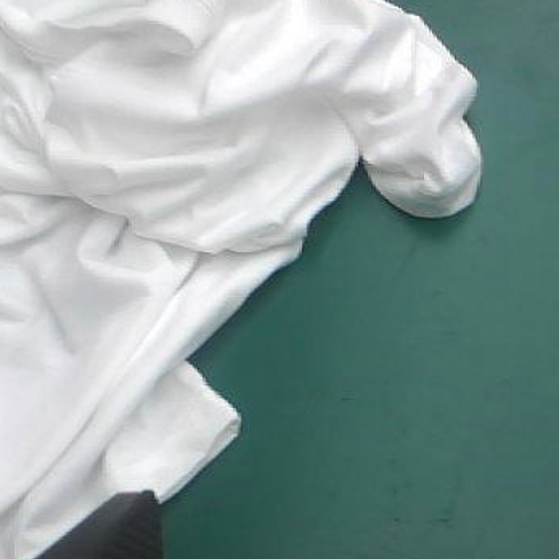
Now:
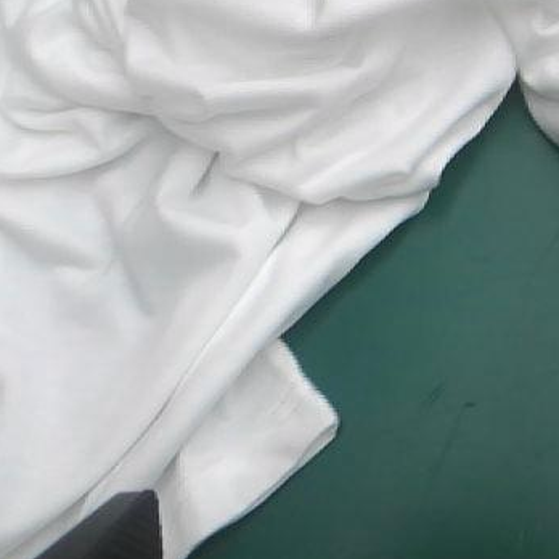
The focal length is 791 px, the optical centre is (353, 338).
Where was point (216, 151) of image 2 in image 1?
[126, 218]
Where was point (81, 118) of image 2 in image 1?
[9, 202]
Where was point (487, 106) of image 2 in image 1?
[340, 178]
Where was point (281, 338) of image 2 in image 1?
[187, 360]
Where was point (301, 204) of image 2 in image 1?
[199, 255]
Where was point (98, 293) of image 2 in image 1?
[28, 337]
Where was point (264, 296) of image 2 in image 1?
[172, 325]
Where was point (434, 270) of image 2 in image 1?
[308, 300]
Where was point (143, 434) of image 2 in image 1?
[73, 443]
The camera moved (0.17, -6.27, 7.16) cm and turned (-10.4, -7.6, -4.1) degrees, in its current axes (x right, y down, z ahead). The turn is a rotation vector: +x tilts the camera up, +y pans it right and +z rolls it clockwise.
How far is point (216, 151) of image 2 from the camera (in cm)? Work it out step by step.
In image 1: (126, 218)
Lens distortion: small
Without the rotation = (126, 218) rotated by (10.4, 7.6, 4.1) degrees = (243, 58)
Shift in y = 58 - 151 = -93 px
Pixels from centre = 58 - 338 = -280 px
Depth = (focal length * move down - pixels from centre * move ahead) / shift = (791 * (-6.27) - (-280) * 7.16) / (-93) = (-4959.57 - (-2004.8)) / (-93) = -2954.77 / (-93) = 31.8 cm
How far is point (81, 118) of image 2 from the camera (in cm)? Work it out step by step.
In image 1: (9, 202)
Lens distortion: small
Without the rotation = (9, 202) rotated by (10.4, 7.6, 4.1) degrees = (129, 37)
Shift in y = 37 - 118 = -81 px
Pixels from centre = 37 - 338 = -301 px
Depth = (focal length * move down - pixels from centre * move ahead) / shift = (791 * (-6.27) - (-301) * 7.16) / (-81) = (-4959.57 - (-2155.16)) / (-81) = -2804.41 / (-81) = 34.6 cm
